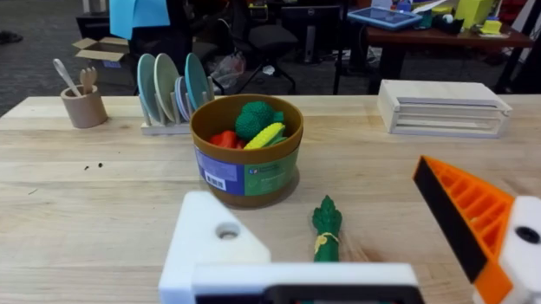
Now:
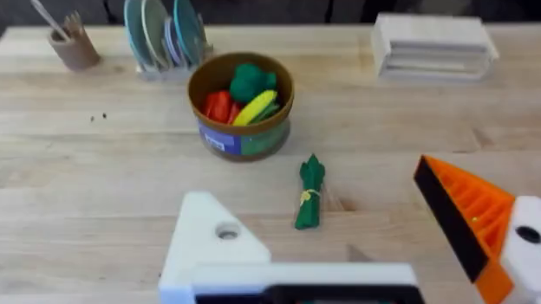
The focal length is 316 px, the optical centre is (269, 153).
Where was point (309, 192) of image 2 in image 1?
[326, 235]
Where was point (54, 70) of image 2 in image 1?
[59, 128]
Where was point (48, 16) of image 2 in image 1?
[67, 77]
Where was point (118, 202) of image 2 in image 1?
[94, 249]
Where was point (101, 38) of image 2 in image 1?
[114, 103]
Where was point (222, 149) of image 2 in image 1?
[223, 188]
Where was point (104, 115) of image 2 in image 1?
[100, 165]
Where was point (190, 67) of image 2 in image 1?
hidden
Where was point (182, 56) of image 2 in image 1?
[189, 111]
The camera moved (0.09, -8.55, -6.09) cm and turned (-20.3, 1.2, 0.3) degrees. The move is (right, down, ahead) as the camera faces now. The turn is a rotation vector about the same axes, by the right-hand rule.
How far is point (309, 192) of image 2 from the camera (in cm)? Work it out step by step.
In image 1: (326, 235)
Lens distortion: small
With the camera's turn undone = (326, 235) rotated by (20.3, -1.2, -0.3) degrees = (318, 121)
Shift in y = 121 - 192 = -71 px
Pixels from centre = 121 - 153 = -32 px
Depth = (focal length * move down - pixels from centre * move ahead) / shift = (316 * (-8.55) - (-32) * (-6.09)) / (-71) = (-2701.8 - 194.88) / (-71) = -2896.68 / (-71) = 40.8 cm
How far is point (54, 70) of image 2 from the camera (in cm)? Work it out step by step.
In image 1: (59, 128)
Lens distortion: small
With the camera's turn undone = (59, 128) rotated by (20.3, -1.2, -0.3) degrees = (27, 7)
Shift in y = 7 - 70 = -63 px
Pixels from centre = 7 - 153 = -146 px
Depth = (focal length * move down - pixels from centre * move ahead) / shift = (316 * (-8.55) - (-146) * (-6.09)) / (-63) = (-2701.8 - 889.14) / (-63) = -3590.94 / (-63) = 57.0 cm
